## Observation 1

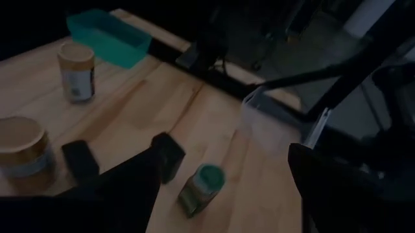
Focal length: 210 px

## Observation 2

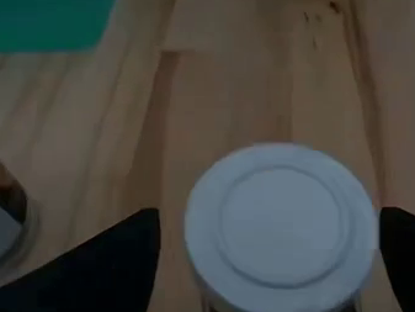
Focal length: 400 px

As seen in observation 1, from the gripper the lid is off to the left.
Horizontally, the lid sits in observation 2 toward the right.
